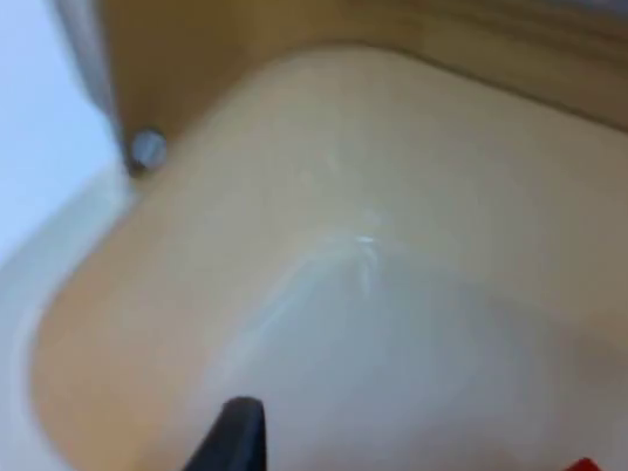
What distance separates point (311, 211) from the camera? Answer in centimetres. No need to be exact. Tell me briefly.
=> About 44 cm from the camera.
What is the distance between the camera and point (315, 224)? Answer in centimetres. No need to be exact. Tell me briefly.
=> It's roughly 44 cm from the lens.
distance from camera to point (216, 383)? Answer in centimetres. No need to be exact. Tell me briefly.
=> Around 37 cm.
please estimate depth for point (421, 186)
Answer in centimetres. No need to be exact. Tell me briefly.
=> It's roughly 43 cm from the lens.
